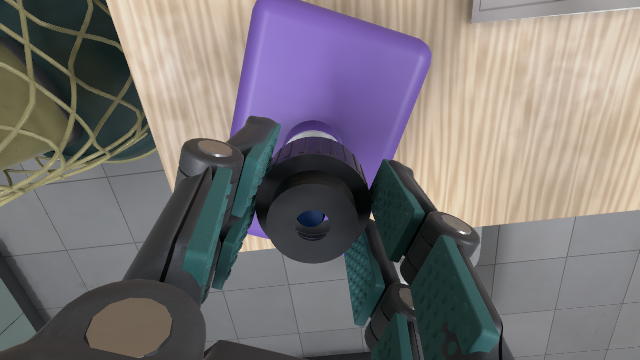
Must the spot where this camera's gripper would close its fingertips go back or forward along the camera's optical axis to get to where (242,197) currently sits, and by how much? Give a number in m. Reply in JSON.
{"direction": "back", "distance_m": 0.034}

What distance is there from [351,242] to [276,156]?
0.155 feet

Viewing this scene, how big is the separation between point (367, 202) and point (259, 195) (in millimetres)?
43

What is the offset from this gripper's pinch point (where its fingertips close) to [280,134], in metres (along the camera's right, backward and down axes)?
(-0.022, -0.072, -0.041)

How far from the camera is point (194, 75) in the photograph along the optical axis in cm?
30.6

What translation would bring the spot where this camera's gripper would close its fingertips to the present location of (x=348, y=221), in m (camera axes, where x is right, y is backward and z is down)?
(0.013, 0.011, 0.003)

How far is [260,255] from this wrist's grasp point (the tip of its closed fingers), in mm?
1296

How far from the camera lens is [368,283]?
0.114 m

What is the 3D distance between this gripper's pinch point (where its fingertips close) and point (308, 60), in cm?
9.8

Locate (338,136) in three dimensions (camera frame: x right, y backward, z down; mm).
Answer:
(11, -195, -26)

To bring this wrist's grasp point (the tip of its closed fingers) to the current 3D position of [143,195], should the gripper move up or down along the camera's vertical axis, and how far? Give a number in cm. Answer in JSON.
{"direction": "down", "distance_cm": 4.8}

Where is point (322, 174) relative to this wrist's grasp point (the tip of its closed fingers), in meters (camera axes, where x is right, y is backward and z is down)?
(0.003, 0.008, -0.014)

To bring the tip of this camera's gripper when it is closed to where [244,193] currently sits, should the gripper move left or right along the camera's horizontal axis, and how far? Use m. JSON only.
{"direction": "left", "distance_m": 0.020}

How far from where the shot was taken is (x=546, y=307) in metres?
1.479

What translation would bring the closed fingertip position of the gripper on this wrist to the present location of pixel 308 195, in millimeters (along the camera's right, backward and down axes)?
(-2, 15, -7)

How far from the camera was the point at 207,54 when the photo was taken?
0.299 m

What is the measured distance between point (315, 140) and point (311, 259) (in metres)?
0.050

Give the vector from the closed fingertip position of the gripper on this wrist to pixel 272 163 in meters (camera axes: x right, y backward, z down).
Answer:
(-0.017, -0.004, -0.019)

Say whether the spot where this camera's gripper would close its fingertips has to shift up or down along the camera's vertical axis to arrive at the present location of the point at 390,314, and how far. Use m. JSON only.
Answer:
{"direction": "down", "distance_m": 0.030}

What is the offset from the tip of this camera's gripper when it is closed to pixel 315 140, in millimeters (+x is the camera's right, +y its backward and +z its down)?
(1, -10, -29)
